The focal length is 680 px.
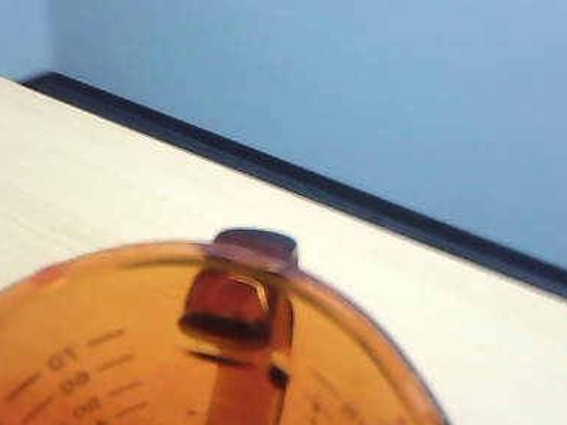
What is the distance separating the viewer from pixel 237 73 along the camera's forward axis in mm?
2062

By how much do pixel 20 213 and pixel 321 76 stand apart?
134.8cm

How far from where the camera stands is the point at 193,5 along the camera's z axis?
2049mm

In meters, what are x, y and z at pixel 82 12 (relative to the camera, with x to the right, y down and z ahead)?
(-0.726, -0.723, 2.407)

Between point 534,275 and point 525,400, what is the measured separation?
4.510 feet

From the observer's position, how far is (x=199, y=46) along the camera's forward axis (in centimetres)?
211.3

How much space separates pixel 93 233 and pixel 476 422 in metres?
0.365

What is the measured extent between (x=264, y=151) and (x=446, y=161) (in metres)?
0.607

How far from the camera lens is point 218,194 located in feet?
2.289

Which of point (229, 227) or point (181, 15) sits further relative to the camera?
point (181, 15)

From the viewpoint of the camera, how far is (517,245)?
1.802 meters

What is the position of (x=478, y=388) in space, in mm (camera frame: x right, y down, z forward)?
(140, 126, 501)

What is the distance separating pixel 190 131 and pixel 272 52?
20.21 inches

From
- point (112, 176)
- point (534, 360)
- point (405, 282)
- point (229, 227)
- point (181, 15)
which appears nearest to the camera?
point (534, 360)

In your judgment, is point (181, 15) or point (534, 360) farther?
point (181, 15)

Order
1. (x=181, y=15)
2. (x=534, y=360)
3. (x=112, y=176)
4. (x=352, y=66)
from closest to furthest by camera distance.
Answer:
(x=534, y=360) → (x=112, y=176) → (x=352, y=66) → (x=181, y=15)

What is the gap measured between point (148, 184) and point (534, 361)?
15.80 inches

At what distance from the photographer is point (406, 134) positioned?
182.3 cm

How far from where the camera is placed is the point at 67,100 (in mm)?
2558

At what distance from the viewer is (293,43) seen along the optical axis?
1.887 meters

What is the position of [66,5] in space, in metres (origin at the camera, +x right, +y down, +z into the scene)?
(-0.797, -0.762, 2.442)

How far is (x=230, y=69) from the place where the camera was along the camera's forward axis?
2074 millimetres

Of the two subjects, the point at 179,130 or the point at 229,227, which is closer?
the point at 229,227
